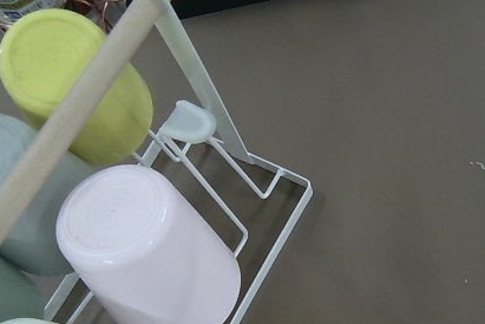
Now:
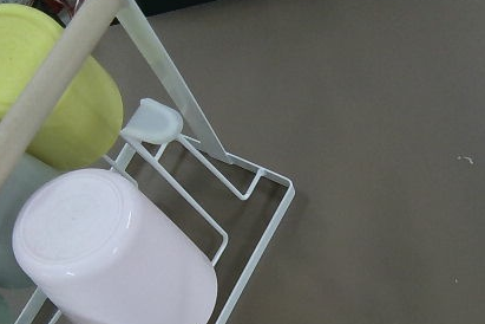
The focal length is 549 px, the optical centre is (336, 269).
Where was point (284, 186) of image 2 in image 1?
[303, 186]
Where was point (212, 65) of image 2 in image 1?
[236, 68]
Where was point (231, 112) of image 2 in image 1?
[253, 114]
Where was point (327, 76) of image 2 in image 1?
[346, 81]
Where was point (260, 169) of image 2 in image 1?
[279, 169]
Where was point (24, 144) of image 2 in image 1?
[68, 142]
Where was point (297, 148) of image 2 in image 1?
[316, 150]
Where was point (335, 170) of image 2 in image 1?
[352, 172]
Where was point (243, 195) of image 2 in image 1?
[263, 194]
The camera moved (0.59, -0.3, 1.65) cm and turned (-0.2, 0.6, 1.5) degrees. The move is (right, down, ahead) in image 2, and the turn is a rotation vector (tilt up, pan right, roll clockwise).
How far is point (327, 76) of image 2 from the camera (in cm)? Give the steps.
Match in image 1: (346, 81)
Lens distortion: small
Corrected for the turn = (346, 81) rotated by (0.2, -0.6, -1.5) degrees = (335, 79)
Shift in x = 335 - 327 = 8 px, too small to triangulate
Estimated depth: about 42.9 cm
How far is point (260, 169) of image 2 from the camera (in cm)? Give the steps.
Match in image 1: (279, 169)
Lens distortion: small
Corrected for the turn = (279, 169) rotated by (0.2, -0.6, -1.5) degrees = (271, 169)
Shift in x = 271 - 260 = 11 px
Pixels from centre = 271 - 336 = -65 px
Depth = (focal length * move right - pixels from centre * move ahead) / shift = (549 * 0.59 - (-65) * 1.65) / 11 = (323.91 - (-107.25)) / 11 = 431.16 / 11 = 39.2 cm
